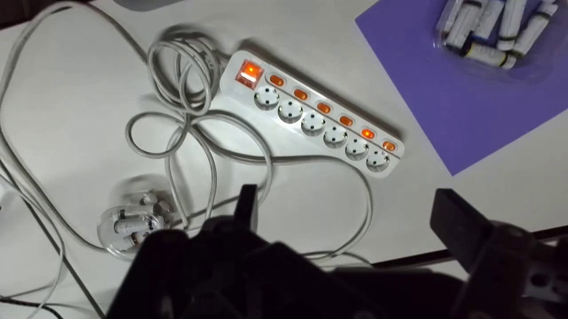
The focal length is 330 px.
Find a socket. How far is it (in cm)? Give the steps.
Location: (314, 121)
Edge pixels: (308, 135), (318, 114)
Apparent span = √((318 - 308)² + (135 - 114)²) = 23 px
Physical span ≈ 3.8 cm
Depth = focal length × physical span / apparent span = 330 × 3.8 / 23 = 54.5 cm
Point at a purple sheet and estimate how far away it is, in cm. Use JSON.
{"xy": [478, 106], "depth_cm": 54.2}
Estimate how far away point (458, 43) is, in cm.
46.8
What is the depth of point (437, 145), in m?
0.570
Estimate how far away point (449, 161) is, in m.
0.581
